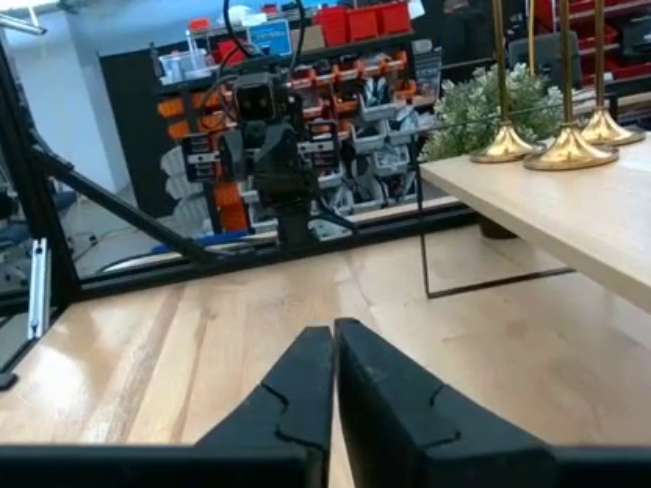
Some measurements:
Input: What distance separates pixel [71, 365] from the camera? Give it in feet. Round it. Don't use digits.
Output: two feet
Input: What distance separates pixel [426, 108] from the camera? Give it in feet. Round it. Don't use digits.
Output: nine feet
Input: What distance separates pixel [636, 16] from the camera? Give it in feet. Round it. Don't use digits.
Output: seventeen feet
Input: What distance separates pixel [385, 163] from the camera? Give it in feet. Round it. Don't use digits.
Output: nine feet
